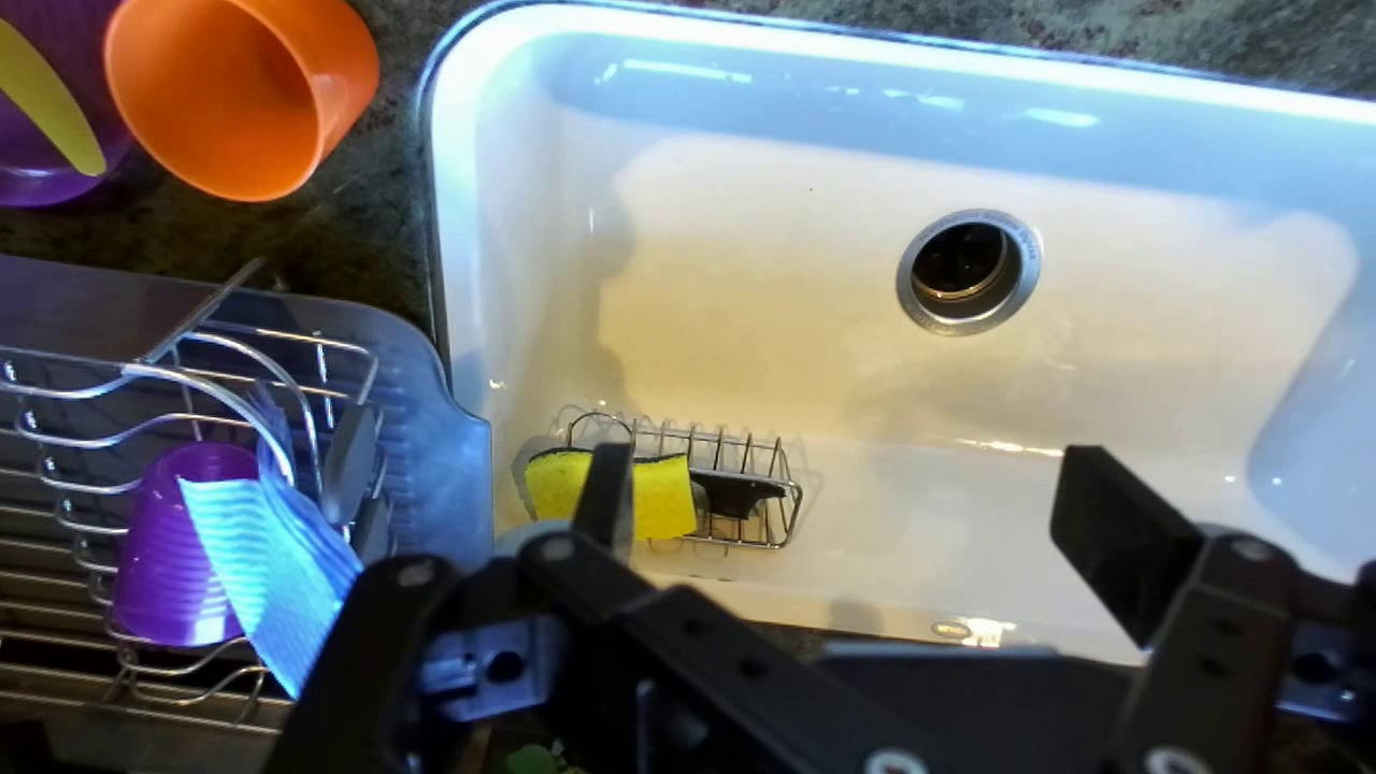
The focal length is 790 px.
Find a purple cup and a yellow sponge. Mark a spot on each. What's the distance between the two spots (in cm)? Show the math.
Purple cup: pixel (174, 611), depth ≈ 39.1 cm
Yellow sponge: pixel (556, 469), depth ≈ 56.1 cm
Gap across the image ≈ 16.8 cm
Depth gap = 56.1 - 39.1 = 17.0 cm
Straight-line distance = sqrt(gap across the image^2 + depth gap^2) = sqrt(16.8^2 + 17.0^2) = 23.9 cm
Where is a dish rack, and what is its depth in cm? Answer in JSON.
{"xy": [92, 415], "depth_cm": 43.7}
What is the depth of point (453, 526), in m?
0.483
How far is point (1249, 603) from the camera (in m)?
0.097
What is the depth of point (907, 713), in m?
0.086
